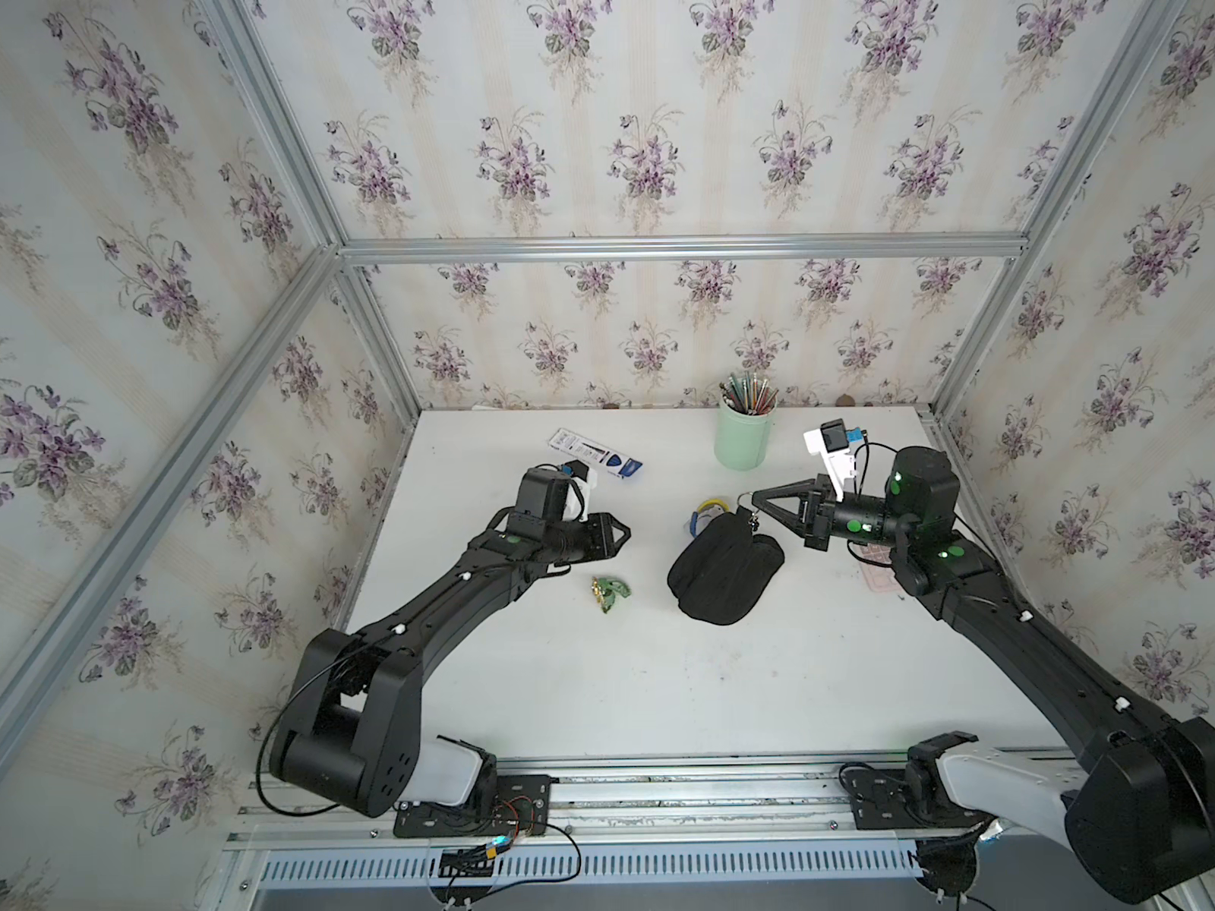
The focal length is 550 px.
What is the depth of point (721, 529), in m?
0.75
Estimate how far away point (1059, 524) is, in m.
0.94
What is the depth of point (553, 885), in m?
0.69
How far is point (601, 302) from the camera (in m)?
1.09
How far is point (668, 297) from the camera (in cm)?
108.0
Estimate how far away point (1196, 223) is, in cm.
71.0
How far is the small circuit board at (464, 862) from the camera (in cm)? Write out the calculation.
Physical size: about 7.2 cm
Edge pixels: (436, 864), (492, 860)
Size in pixels = sqrt((492 - 436)^2 + (864 - 860)^2) = 56 px
Distance from the camera = focal length * physical size / size in pixels = 550 * 7.2 / 56 = 70.7 cm
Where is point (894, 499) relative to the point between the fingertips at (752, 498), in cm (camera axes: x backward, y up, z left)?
9.8, 0.5, -14.0
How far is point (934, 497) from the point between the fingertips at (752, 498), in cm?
21.6
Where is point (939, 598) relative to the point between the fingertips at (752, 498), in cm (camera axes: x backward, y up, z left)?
14.5, -9.2, -16.7
